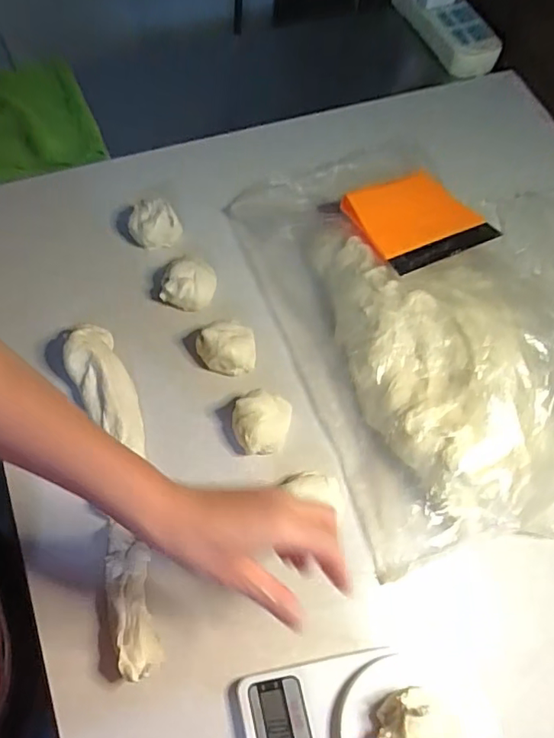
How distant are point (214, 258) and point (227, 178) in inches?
5.87

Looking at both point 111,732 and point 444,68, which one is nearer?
point 111,732

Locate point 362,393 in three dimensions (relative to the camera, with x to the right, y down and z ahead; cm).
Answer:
(8.3, 3.0, 56.0)

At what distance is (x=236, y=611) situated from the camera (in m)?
0.463

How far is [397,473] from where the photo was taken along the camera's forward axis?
0.525 m

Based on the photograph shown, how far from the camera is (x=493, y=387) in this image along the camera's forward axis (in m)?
0.535

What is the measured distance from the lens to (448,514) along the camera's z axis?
0.500 m

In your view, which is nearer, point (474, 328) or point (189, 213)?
point (474, 328)

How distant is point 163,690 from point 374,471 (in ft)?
0.934

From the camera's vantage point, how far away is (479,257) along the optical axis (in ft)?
2.226

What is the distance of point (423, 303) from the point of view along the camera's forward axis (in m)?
0.592

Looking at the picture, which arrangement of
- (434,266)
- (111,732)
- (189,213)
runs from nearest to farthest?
(111,732)
(434,266)
(189,213)

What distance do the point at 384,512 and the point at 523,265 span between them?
356 millimetres

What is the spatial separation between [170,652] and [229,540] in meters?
0.186

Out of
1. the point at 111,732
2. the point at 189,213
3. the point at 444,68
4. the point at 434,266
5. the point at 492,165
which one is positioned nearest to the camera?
the point at 111,732

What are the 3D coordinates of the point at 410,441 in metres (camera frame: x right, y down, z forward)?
(0.125, 0.074, 0.526)

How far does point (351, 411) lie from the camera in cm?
57.2

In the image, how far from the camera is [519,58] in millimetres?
1003

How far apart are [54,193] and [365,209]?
39.1cm

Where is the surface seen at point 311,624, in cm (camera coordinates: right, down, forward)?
(3.0, 23.2, 46.0)

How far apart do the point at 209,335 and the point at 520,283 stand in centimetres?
34.4

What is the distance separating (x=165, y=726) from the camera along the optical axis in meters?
0.408

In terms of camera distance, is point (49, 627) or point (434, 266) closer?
point (49, 627)
